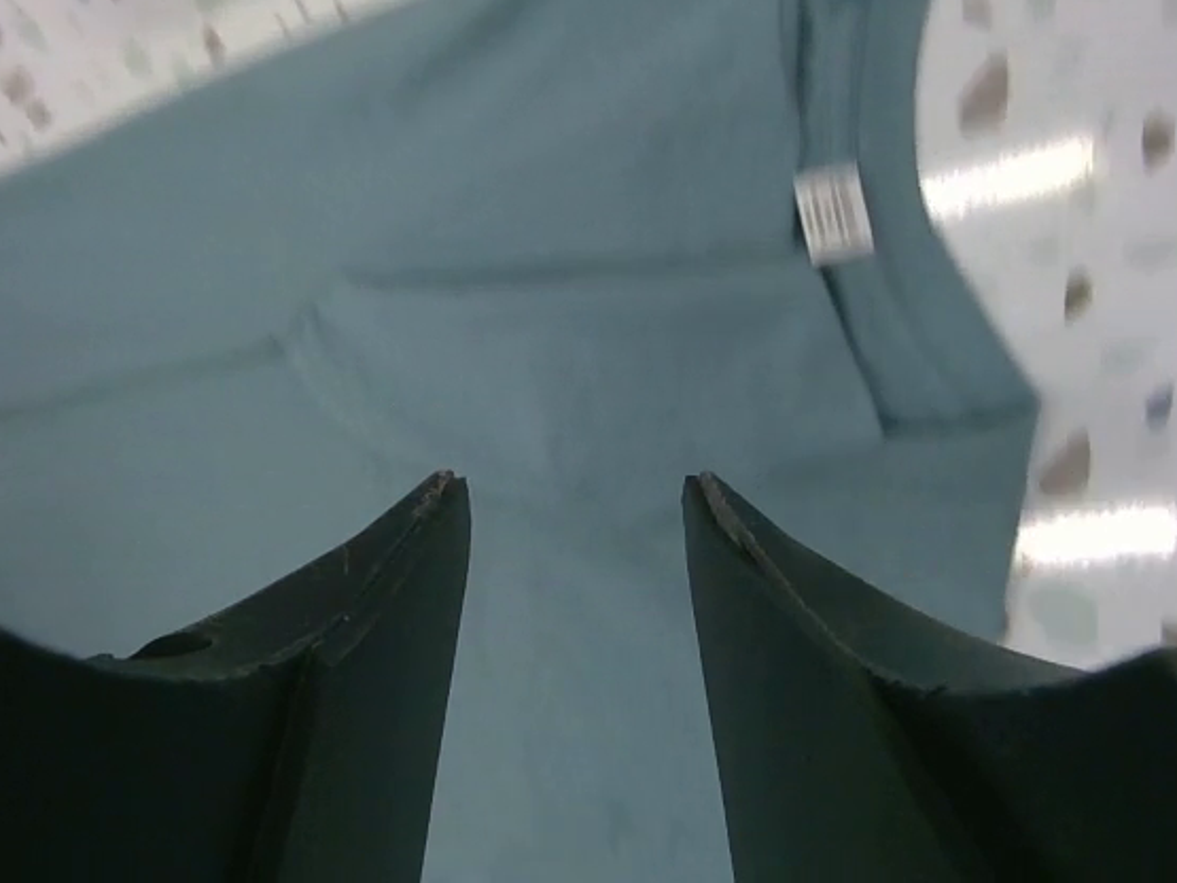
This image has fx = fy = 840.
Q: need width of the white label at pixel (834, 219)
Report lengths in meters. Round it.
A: About 0.02 m
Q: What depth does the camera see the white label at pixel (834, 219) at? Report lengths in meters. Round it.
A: About 0.28 m
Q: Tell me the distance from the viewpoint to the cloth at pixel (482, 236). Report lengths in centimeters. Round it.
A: About 33 cm
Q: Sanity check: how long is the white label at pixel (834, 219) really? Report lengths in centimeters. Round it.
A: About 3 cm
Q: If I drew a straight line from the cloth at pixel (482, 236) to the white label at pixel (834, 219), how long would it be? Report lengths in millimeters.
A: About 132 mm
